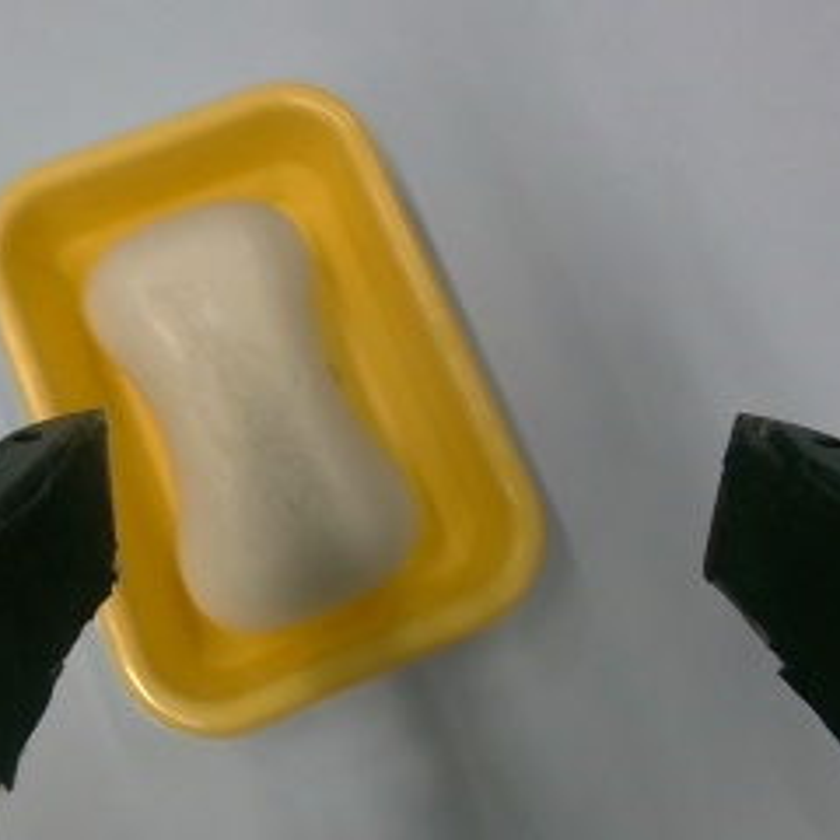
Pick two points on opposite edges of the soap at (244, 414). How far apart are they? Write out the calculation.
Physical span: about 8.9 cm
Edges: (161, 219), (327, 608)
Span in the image = sqrt((327 - 161)^2 + (608 - 219)^2) = 423 px
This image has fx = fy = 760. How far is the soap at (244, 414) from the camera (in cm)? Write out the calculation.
Depth = focal length * physical span / span in the image = 760 * 8.9 / 423 = 16.0 cm
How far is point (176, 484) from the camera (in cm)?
16.1
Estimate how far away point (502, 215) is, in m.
0.21
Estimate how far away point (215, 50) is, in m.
0.21
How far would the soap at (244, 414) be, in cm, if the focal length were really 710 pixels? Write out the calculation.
Depth = focal length * physical span / span in the image = 710 * 8.9 / 423 = 14.9 cm
